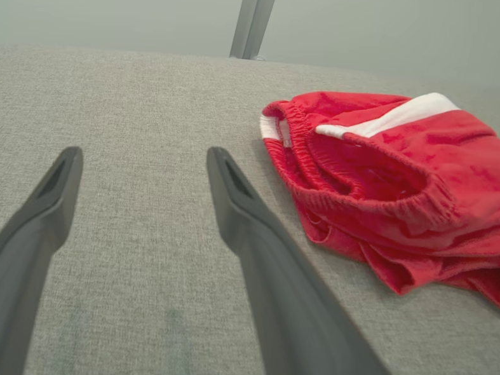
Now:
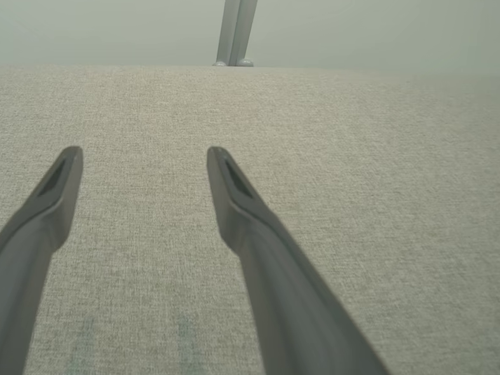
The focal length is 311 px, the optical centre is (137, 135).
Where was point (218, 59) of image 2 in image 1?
[232, 51]
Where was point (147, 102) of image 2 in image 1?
[165, 85]
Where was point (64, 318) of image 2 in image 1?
[85, 278]
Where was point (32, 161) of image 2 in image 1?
[53, 133]
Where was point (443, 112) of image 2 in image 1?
hidden
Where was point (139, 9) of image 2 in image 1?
out of view
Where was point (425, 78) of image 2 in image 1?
[440, 83]
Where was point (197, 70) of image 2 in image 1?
[214, 59]
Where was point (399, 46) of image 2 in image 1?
[413, 53]
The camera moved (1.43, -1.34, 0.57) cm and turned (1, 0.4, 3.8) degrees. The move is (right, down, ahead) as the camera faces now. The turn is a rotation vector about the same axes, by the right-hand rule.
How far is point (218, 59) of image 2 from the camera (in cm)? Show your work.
Same point in image 1: (232, 51)
Lens distortion: small
Without the rotation = (232, 51) rotated by (-1, -0.4, -3.8) degrees = (224, 51)
Parallax in y = 51 - 59 = -8 px, too small to triangulate
Estimated depth ~ 72.2 cm
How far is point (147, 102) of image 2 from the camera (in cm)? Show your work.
Same point in image 1: (165, 85)
Lens distortion: small
Without the rotation = (165, 85) rotated by (-1, -0.4, -3.8) degrees = (160, 89)
Parallax in x = 160 - 147 = 13 px
Pixels from centre = 160 - 137 = 23 px
Depth = (focal length * move right - pixels from centre * move ahead) / parallax = (311 * 1.43 - 23 * 0.57) / 13 = (444.73 - 13.11) / 13 = 431.62 / 13 = 33.2 cm
